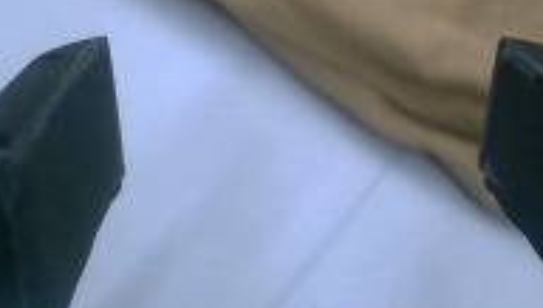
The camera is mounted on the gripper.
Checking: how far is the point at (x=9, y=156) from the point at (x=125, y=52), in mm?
about 105 mm
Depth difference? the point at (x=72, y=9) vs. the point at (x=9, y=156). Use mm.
about 102 mm
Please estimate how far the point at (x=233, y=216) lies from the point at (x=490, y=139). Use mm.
about 74 mm
